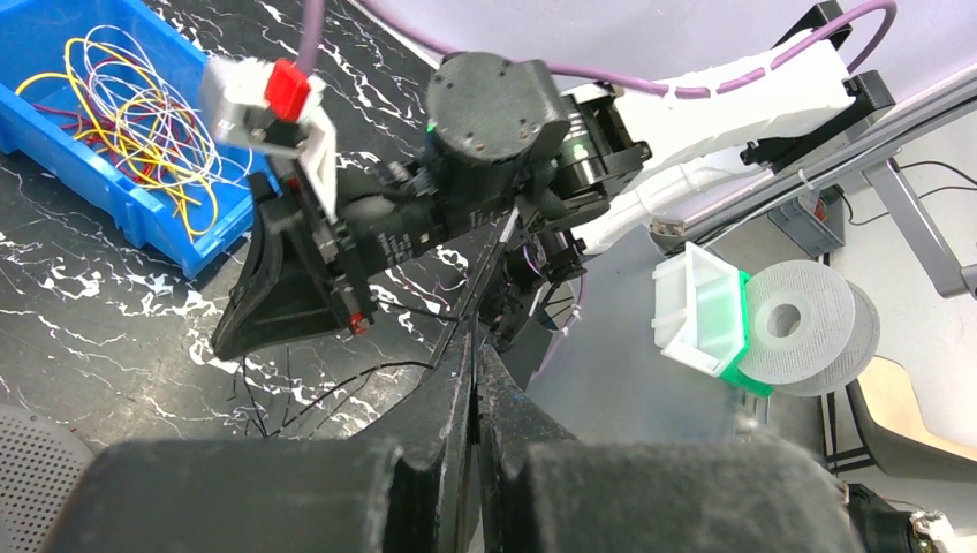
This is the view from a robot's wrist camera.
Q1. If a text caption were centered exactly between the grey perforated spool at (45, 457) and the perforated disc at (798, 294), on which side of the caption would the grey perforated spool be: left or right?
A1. Left

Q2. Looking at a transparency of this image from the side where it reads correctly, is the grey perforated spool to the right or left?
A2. Left

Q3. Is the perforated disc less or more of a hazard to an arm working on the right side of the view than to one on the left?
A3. More

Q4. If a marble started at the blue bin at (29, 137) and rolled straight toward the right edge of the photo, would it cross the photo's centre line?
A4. Yes

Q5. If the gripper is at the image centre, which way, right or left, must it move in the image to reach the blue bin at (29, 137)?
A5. Left

